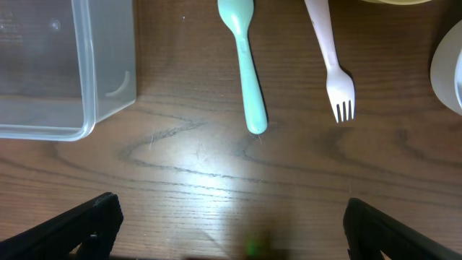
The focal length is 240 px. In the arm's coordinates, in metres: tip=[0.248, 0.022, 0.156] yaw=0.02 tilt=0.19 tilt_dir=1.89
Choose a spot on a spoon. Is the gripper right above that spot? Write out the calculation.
Spoon: pixel (236, 14)
Spot straight below the gripper: (238, 123)
Offset right in the image ≈ -0.003 m
Offset up in the image ≈ 0.109 m
Image right, in the arm's axes = (cos(yaw), sin(yaw)) = (cos(0.02), sin(0.02)) = (1.000, 0.020)
Image up, in the arm's axes = (-sin(yaw), cos(yaw)) = (-0.020, 1.000)
Move = offset right × image right + offset up × image up = -0.003 × (1.000, 0.020) + 0.109 × (-0.020, 1.000) = (-0.005, 0.109) m
Goal = tip + move = (0.248, 0.022) + (-0.005, 0.109) = (0.243, 0.131) m
Length of the move = √((-0.005)² + 0.109²) = 0.109 m
Lined up (within 0.02 m)? 0.109 ≥ 0.02, so no
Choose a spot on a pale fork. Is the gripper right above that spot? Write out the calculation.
Pale fork: pixel (341, 86)
Spot straight below the gripper: (238, 123)
Offset right in the image ≈ 0.101 m
Offset up in the image ≈ 0.042 m
Image right, in the arm's axes = (cos(yaw), sin(yaw)) = (cos(0.02), sin(0.02)) = (1.000, 0.020)
Image up, in the arm's axes = (-sin(yaw), cos(yaw)) = (-0.020, 1.000)
Move = offset right × image right + offset up × image up = 0.101 × (1.000, 0.020) + 0.042 × (-0.020, 1.000) = (0.100, 0.044) m
Goal = tip + move = (0.248, 0.022) + (0.100, 0.044) = (0.348, 0.066) m
Length of the move = √(0.100² + 0.044²) = 0.109 m
Lined up (within 0.02 m)? 0.109 ≥ 0.02, so no
